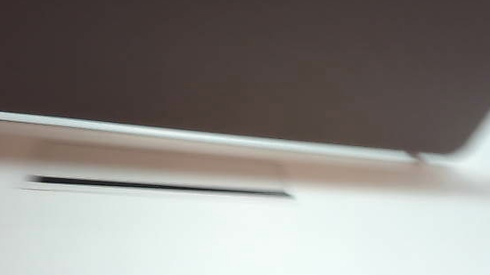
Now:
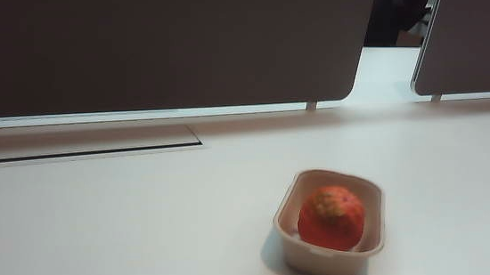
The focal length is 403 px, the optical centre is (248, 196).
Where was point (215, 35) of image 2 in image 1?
[338, 77]
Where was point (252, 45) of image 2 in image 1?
[375, 93]
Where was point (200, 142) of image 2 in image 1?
[288, 193]
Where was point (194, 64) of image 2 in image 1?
[306, 102]
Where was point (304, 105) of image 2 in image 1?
[408, 155]
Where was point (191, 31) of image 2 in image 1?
[313, 70]
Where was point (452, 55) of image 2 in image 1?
out of view
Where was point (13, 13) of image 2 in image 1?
[135, 27]
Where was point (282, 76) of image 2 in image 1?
[396, 127]
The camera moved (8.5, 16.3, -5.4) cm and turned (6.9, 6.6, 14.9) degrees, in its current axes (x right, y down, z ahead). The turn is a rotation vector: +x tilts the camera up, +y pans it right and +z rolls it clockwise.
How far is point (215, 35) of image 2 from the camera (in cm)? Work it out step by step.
Same point in image 1: (338, 77)
Lens distortion: small
Without the rotation = (338, 77) rotated by (-6.9, -6.6, -14.9) degrees = (263, 117)
Disparity in y = 117 − 35 = 82 px
Pixels from centre = 117 − 196 = -79 px
Depth = (focal length × move down − pixels from centre × move ahead) / disparity = (403 × 16.3 − (-79) × (-5.4)) / 82 = (6568.9 − 426.6) / 82 = 6142.3 / 82 = 74.9 cm
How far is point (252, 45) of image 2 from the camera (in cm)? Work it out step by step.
Same point in image 1: (375, 93)
Lens distortion: small
Without the rotation = (375, 93) rotated by (-6.9, -6.6, -14.9) degrees = (301, 123)
Disparity in y = 123 − 45 = 78 px
Pixels from centre = 123 − 196 = -73 px
Depth = (focal length × move down − pixels from centre × move ahead) / disparity = (403 × 16.3 − (-73) × (-5.4)) / 78 = (6568.9 − 394.2) / 78 = 6174.7 / 78 = 79.2 cm
